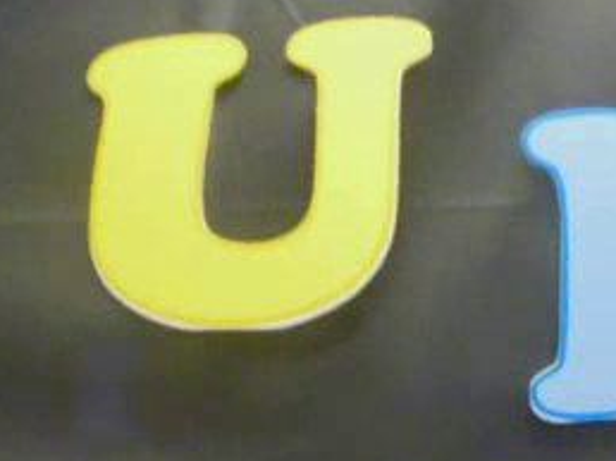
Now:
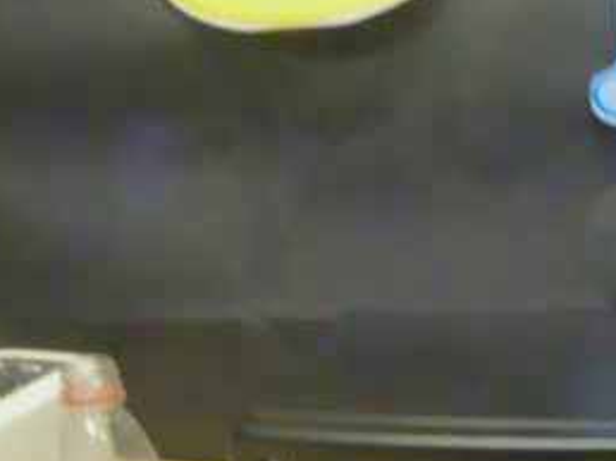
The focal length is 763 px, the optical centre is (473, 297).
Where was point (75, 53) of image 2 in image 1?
[18, 328]
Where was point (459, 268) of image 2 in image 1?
out of view
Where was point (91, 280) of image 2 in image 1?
out of view
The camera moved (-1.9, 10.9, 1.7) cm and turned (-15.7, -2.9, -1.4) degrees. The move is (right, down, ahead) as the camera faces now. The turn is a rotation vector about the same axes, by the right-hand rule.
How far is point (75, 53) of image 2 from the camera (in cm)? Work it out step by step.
Match in image 1: (18, 328)
Lens distortion: too large to triangulate
Estimated depth: about 62.5 cm
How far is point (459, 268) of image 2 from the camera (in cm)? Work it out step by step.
Match in image 1: out of view, so can't triangulate
Estimated depth: about 67.0 cm
